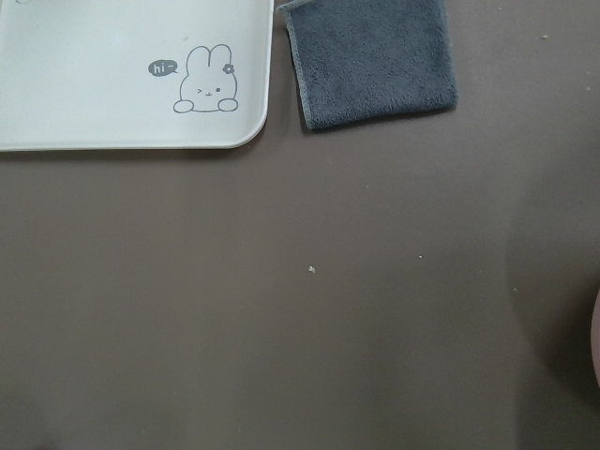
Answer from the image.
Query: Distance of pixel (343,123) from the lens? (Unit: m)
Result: 0.350 m
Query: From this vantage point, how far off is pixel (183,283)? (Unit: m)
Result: 0.361 m
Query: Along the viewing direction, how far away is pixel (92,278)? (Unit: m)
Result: 0.377 m
